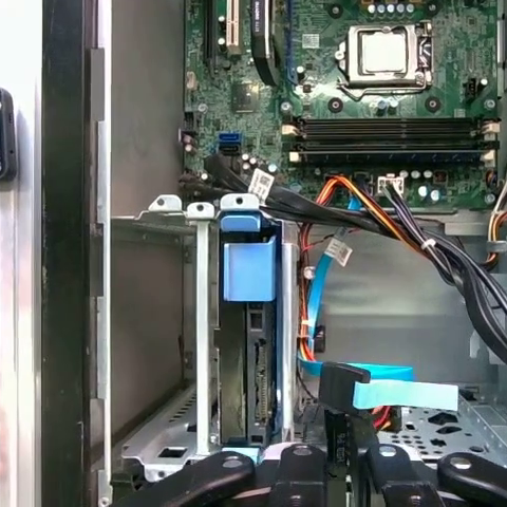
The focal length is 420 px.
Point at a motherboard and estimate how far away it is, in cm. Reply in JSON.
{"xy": [373, 92], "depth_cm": 32.4}
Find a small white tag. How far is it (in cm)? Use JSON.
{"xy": [338, 248], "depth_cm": 29.4}
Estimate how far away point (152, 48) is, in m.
0.278
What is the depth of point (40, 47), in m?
0.175
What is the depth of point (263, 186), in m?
0.259
